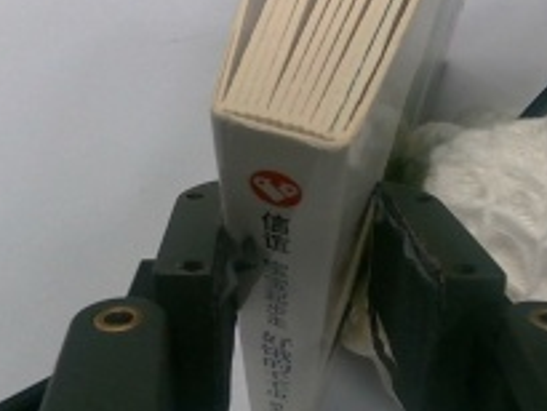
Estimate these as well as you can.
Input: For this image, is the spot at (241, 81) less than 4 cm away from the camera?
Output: no
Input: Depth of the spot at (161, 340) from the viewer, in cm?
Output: Roughly 7.0 cm from the viewpoint.
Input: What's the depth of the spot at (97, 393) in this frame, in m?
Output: About 0.060 m from the camera.
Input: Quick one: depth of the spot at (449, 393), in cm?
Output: Approximately 8.2 cm.
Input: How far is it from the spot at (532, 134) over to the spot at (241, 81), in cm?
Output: 9.2 cm or so.
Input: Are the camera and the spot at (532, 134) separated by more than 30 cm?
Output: no
